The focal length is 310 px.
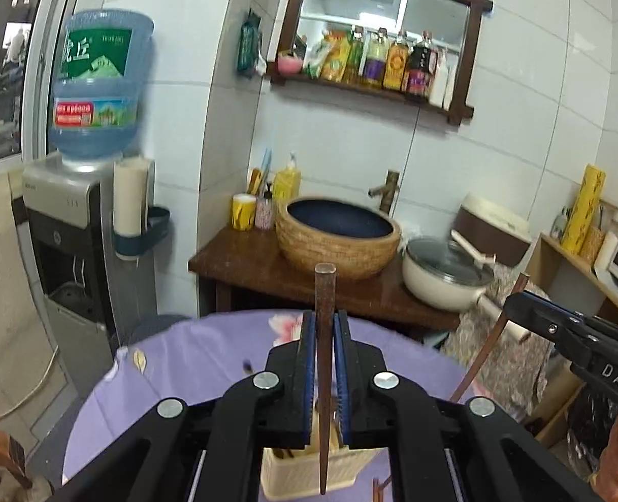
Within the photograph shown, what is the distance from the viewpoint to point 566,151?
92.5cm

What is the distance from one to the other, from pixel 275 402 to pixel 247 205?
1024mm

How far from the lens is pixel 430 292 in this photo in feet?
2.568

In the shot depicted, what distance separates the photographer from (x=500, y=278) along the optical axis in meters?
0.815

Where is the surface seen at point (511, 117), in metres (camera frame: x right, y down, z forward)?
(0.770, -0.507, 0.932)

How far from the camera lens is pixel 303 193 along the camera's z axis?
1.182 meters

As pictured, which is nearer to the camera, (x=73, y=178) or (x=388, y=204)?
(x=73, y=178)

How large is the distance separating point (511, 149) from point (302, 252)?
0.905m

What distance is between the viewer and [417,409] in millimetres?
65

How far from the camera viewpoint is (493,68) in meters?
0.867

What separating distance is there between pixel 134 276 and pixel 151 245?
0.180m

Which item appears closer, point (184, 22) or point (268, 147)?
point (184, 22)

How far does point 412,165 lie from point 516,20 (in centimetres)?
77.3

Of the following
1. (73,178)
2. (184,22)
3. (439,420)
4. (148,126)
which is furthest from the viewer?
(148,126)

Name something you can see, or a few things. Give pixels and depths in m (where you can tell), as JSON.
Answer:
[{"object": "purple flowered table", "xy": [201, 367], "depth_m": 0.505}, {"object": "wooden counter", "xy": [247, 266], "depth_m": 0.871}, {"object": "cream utensil basket", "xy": [302, 478], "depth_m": 0.290}, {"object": "woven basin", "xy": [337, 235]}, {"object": "dark brown chopstick", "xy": [324, 296]}, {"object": "white pot", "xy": [445, 276], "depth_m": 0.745}]

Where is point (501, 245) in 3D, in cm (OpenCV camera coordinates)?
(63.6, -1.2, 89.3)

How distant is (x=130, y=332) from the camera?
0.850m

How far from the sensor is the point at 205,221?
91.1 centimetres
